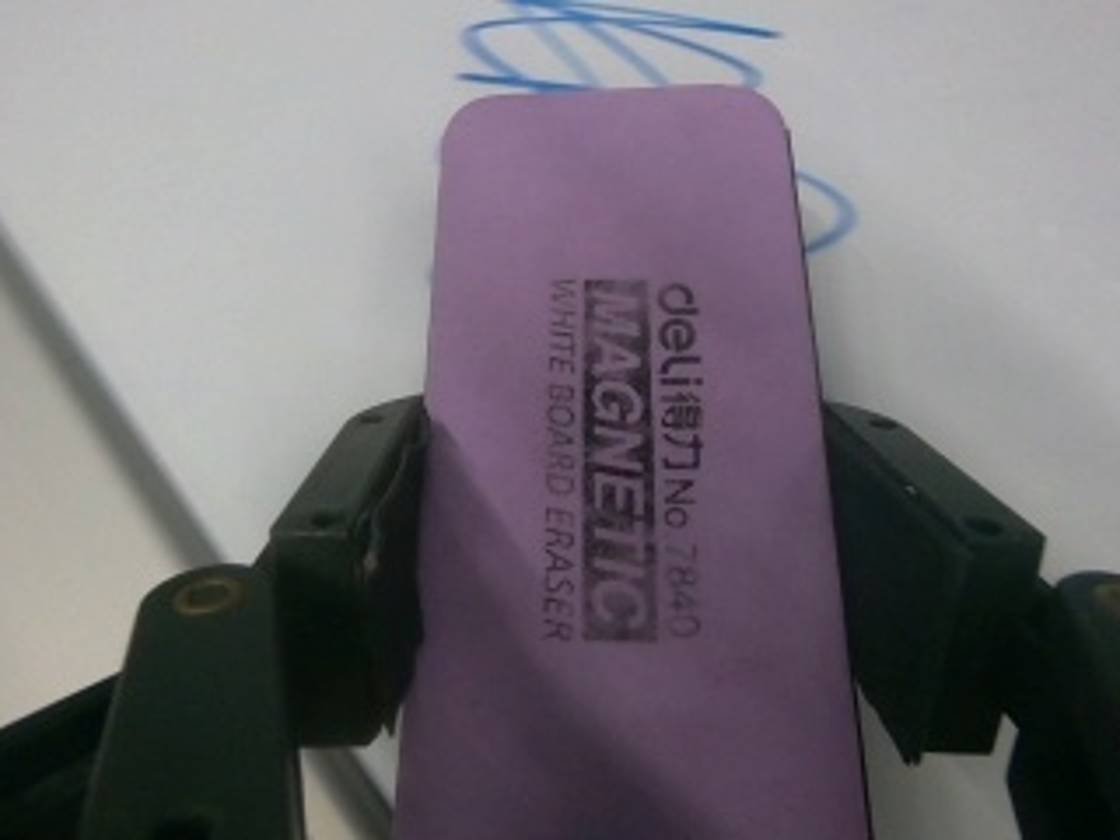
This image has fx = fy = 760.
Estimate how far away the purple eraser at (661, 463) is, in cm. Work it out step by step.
True span ≈ 4.5 cm
Edges: (428, 463), (824, 463)
Span in pixels = 824 - 428 = 396 px
Distance = focal length * true span / span in pixels = 760 * 4.5 / 396 = 8.6 cm
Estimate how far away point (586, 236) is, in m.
0.10
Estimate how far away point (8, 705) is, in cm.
11.8
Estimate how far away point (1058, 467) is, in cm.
11.8
